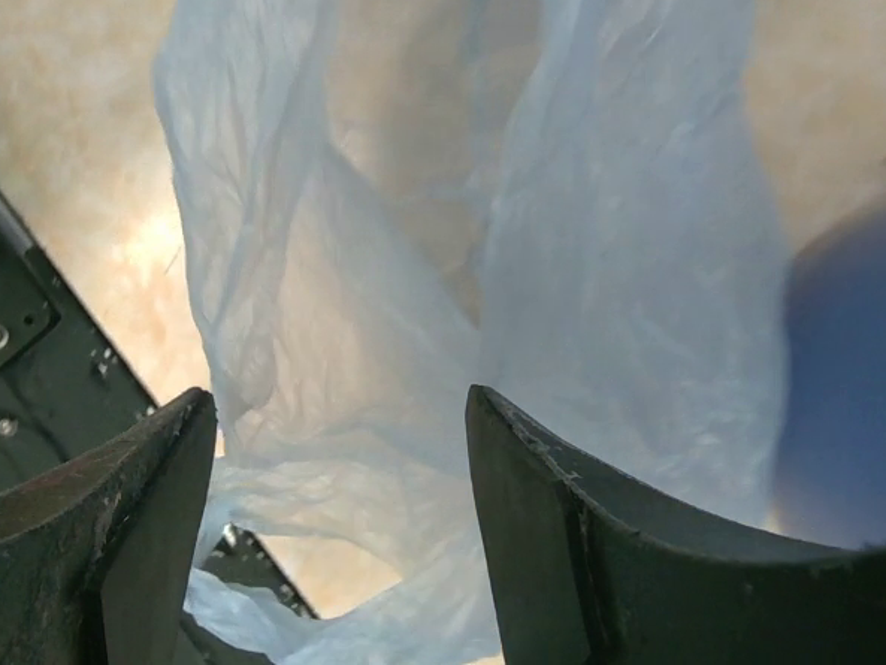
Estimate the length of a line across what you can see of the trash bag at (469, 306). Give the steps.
True size: about 31.1 cm
Endpoints: (191, 306), (779, 306)
Size in the image = 779 - 191 = 588 px
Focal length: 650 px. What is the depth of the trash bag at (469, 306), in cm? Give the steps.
Distance from the camera = focal length * true size / size in the image = 650 * 31.1 / 588 = 34.4 cm
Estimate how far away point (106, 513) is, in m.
0.08
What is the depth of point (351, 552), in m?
0.36
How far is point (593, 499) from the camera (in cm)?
8.4
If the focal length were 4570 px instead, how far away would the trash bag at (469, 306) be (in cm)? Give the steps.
Distance from the camera = focal length * true size / size in the image = 4570 * 31.1 / 588 = 241.7 cm
